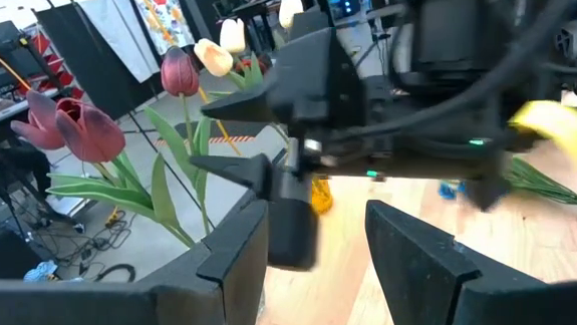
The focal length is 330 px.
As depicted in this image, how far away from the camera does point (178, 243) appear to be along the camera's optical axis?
2.026 meters

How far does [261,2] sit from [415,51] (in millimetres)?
4283

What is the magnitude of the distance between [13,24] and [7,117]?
0.633 m

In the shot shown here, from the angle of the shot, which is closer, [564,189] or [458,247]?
[458,247]

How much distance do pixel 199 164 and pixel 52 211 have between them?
292.8cm

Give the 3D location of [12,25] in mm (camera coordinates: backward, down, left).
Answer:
(-2178, -922, 1856)

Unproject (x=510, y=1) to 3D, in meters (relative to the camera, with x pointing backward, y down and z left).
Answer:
(-0.175, -0.088, -0.121)

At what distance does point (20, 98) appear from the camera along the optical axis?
2.239 m

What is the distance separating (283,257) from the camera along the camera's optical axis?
7.15 inches

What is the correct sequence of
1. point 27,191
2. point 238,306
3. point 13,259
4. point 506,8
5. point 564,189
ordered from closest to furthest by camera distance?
point 238,306
point 506,8
point 564,189
point 13,259
point 27,191

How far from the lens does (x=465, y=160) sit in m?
0.192

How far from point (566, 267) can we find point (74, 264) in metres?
2.565

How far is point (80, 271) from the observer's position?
82.04 inches

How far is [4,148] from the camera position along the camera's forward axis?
232.4 cm

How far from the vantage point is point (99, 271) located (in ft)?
6.637

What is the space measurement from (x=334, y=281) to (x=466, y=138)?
0.302m

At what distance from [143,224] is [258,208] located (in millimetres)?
2518

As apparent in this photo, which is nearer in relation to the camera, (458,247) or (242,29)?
(458,247)

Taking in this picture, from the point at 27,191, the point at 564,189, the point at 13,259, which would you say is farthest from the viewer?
the point at 27,191

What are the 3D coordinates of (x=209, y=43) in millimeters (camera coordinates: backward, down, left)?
(-358, -131, 87)

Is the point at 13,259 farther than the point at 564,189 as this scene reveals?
Yes

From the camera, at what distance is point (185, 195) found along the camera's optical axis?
254.7 cm

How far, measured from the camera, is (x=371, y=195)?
554 millimetres
